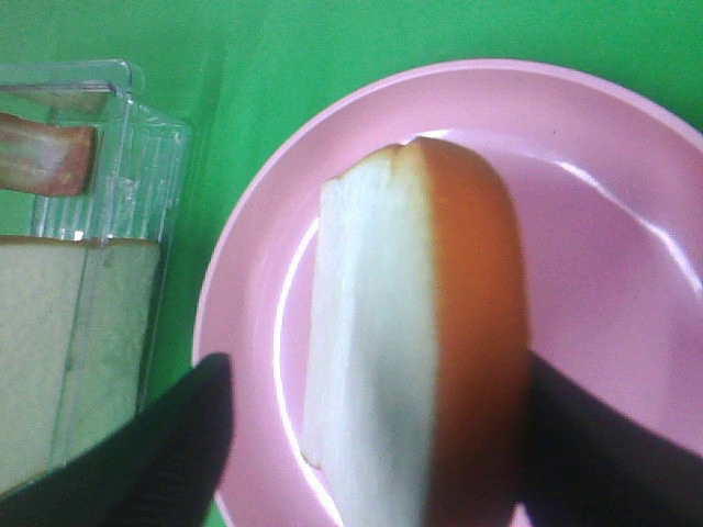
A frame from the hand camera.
### In the approach direction, what's the distance between the fingertips and the plate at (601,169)?
3 inches

### Should the hand be moved left or right to match up with the plate?
(A) right
(B) left
(A)

### Per the end effector's camera, does it need to go up or down to point at the plate?
(A) up
(B) down
(A)

